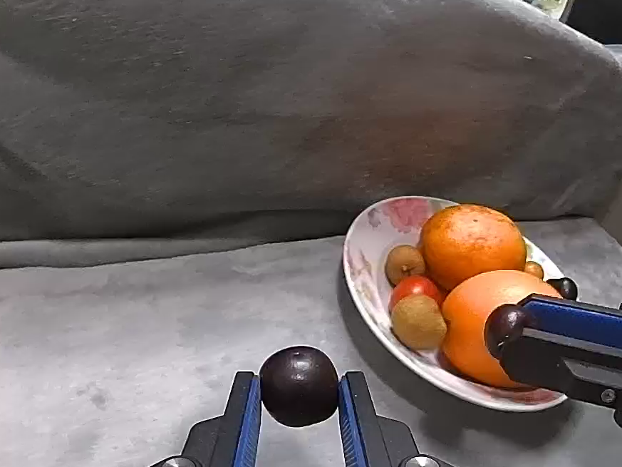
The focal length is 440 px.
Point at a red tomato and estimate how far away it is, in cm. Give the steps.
Position in the image: (409, 282)
Edge pixels: (391, 294), (439, 288)
Apparent size = sqrt((439 - 391)**2 + (294 - 288)**2) = 48 px
Actual size ~ 2.9 cm
Distance = focal length * actual size / apparent size = 440 * 2.9 / 48 = 26.6 cm
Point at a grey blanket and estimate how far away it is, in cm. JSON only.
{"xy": [203, 70], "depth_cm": 18.8}
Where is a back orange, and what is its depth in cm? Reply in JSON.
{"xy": [469, 240], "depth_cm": 24.5}
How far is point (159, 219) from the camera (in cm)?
25.2
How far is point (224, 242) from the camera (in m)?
0.28
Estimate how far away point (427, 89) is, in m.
0.24
